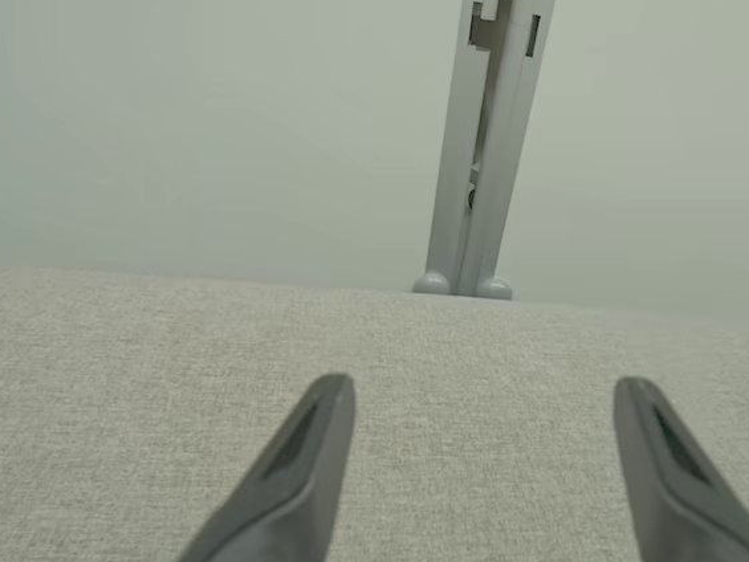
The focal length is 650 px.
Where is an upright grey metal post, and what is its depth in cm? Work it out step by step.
Pixel: (491, 105)
Endpoints: (449, 91), (532, 105)
Apparent size = √((532 - 449)² + (105 - 91)²) = 84 px
Physical size ≈ 8.0 cm
Depth = focal length × physical size / apparent size = 650 × 8.0 / 84 = 61.9 cm
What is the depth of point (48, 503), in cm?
19.6
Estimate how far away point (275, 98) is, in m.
0.584
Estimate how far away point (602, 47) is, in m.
0.602
